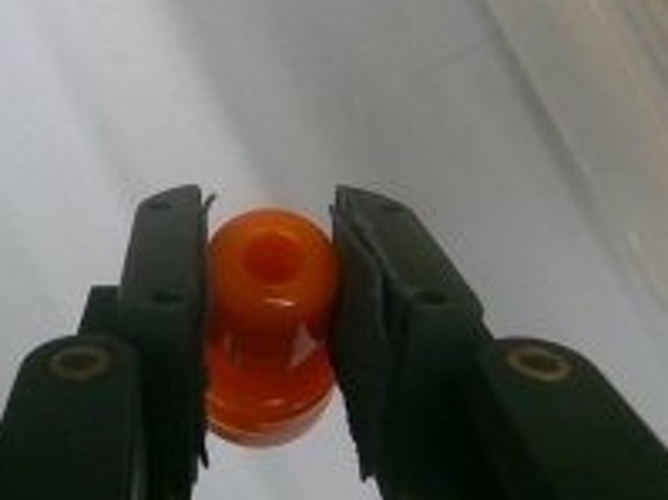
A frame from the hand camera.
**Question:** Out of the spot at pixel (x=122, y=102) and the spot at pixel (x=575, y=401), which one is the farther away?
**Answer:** spot at pixel (x=122, y=102)

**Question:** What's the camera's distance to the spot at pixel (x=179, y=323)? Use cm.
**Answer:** 7.5

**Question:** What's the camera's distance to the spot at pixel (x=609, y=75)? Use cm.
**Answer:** 29.9

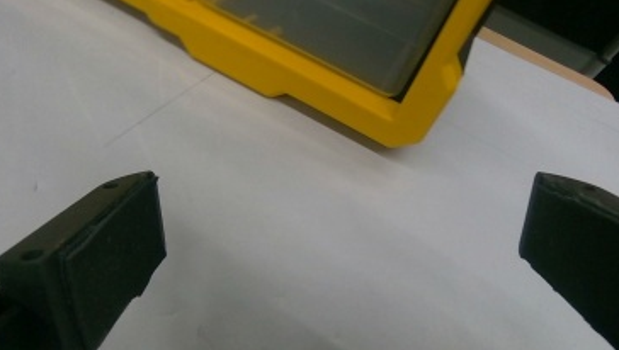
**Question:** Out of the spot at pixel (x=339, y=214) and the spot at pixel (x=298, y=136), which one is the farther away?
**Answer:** spot at pixel (x=298, y=136)

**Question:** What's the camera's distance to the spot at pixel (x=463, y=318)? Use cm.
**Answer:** 14.0

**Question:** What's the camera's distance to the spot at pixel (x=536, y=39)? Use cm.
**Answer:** 121.9

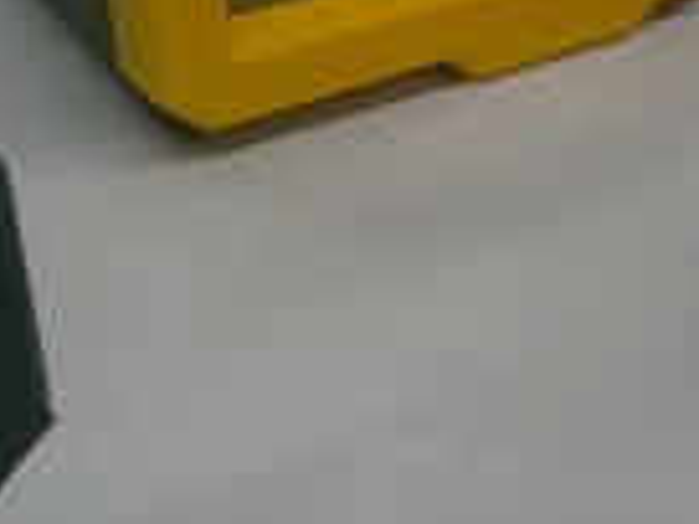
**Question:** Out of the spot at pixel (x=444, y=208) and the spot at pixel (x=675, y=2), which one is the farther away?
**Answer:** spot at pixel (x=675, y=2)

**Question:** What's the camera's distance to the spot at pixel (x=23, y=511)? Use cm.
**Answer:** 17.3

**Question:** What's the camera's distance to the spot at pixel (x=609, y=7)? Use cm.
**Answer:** 27.4

